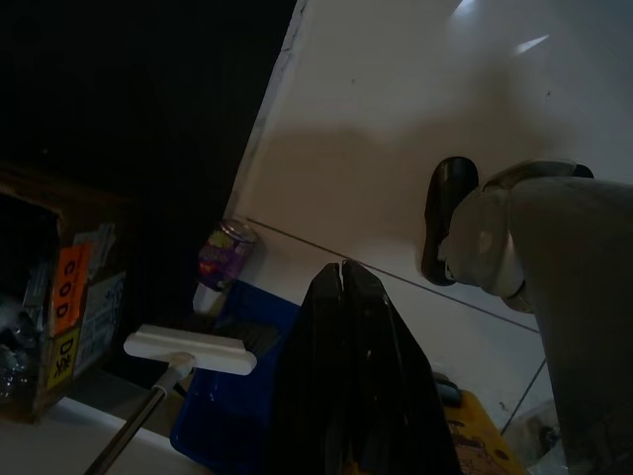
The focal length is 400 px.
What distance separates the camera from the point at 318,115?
56.9cm

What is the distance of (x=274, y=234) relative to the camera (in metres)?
0.591

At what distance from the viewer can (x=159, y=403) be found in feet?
1.411

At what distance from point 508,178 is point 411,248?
0.319 m

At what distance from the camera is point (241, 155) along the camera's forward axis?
57.8 centimetres

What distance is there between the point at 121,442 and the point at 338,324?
0.427m

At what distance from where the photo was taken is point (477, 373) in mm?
639

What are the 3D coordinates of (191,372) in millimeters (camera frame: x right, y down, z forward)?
(-174, 184, 541)

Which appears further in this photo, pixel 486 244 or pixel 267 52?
pixel 267 52

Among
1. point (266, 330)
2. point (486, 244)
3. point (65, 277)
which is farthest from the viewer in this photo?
point (266, 330)

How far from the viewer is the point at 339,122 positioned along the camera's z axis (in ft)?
1.869

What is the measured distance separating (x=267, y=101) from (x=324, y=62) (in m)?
0.096

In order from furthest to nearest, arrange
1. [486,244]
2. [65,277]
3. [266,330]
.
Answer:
[266,330] → [65,277] → [486,244]

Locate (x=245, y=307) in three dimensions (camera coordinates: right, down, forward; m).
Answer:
(-0.107, 0.102, 0.578)

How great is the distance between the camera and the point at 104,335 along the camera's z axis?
548mm

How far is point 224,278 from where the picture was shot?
0.534 metres

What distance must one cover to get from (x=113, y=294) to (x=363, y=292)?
541 millimetres

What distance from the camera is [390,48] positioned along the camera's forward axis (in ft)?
1.790

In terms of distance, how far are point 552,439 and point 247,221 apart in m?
0.630

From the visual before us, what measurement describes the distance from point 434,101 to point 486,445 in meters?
0.459

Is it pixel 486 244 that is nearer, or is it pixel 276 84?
pixel 486 244

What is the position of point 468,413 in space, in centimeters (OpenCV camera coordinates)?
(21.8, 26.0, 58.6)
